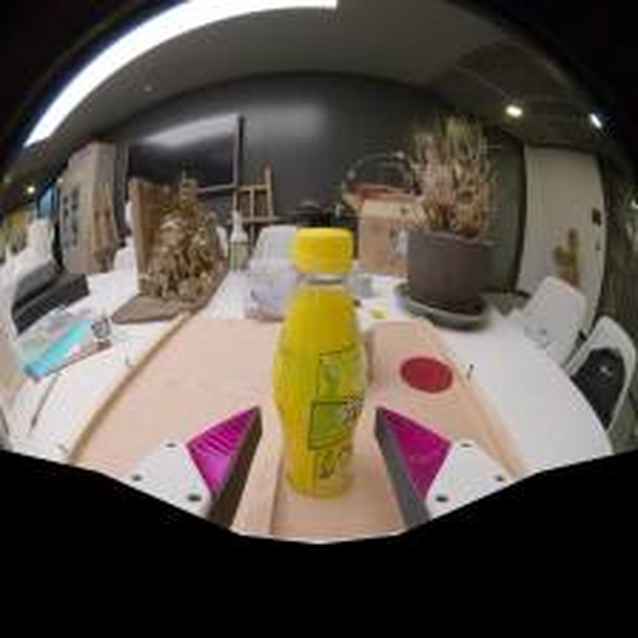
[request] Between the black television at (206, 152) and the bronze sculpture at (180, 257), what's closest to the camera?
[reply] the bronze sculpture
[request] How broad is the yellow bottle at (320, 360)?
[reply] That'd be about 5.3 cm.
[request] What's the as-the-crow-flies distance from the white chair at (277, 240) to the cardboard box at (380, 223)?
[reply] I get 114.3 cm.
